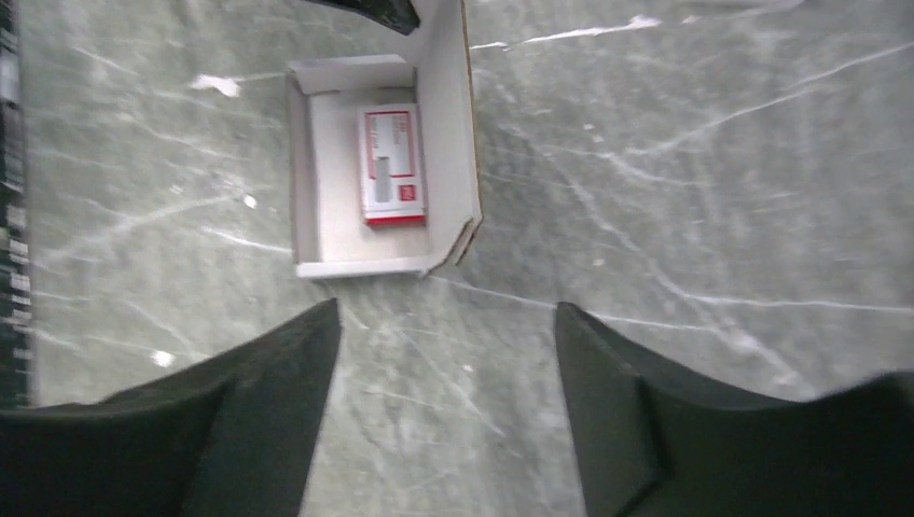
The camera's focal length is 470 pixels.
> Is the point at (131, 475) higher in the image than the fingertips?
No.
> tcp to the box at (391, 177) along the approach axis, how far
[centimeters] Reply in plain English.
Around 14.3cm to go.
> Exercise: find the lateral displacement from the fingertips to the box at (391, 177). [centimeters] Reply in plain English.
4.1cm left.
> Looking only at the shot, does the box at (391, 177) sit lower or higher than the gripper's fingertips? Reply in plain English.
In the shot, the box at (391, 177) appears higher than the gripper's fingertips.
